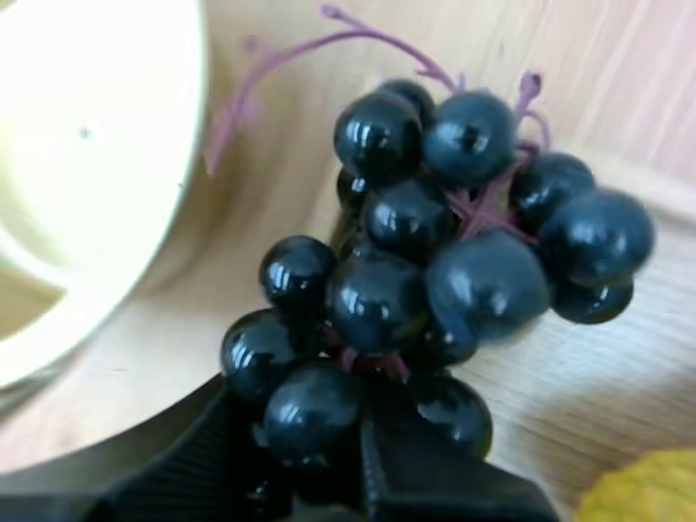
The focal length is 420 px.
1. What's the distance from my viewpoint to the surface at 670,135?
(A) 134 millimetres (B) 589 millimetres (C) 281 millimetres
(A)
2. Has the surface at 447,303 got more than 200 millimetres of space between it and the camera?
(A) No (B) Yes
(A)
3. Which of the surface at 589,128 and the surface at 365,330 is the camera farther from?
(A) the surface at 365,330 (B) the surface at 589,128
(B)
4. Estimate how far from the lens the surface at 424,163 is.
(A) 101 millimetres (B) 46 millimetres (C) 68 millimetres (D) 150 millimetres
(A)
